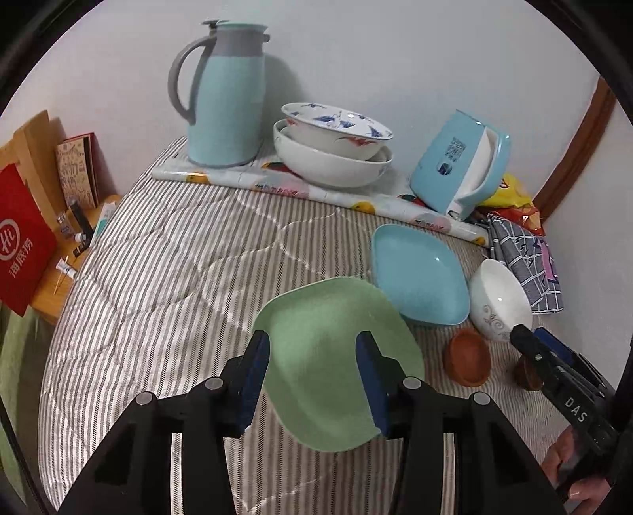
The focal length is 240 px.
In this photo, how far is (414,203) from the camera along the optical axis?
415mm

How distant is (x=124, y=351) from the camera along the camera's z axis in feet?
0.563

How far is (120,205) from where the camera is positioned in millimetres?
263

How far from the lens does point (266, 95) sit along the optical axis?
1.187 ft

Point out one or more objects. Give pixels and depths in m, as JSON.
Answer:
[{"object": "green plate", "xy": [336, 369], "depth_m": 0.200}, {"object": "thermos", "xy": [226, 95], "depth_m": 0.253}]

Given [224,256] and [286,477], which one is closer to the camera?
[286,477]

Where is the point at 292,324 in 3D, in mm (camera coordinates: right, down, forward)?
(-17, 42, 205)

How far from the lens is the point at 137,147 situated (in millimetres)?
408

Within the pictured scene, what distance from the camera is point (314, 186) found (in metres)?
0.334

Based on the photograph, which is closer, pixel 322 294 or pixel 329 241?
pixel 322 294

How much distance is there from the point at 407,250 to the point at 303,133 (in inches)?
8.50

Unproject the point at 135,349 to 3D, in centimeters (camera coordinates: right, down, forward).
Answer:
(-16.6, 6.9, 17.6)

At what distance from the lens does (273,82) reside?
0.341m

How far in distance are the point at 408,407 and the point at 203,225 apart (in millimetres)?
284

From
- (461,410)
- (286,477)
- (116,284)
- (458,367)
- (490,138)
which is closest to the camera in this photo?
(461,410)

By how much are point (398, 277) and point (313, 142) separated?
0.211 m

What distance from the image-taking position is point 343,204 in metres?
0.338

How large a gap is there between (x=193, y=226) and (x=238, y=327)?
143mm
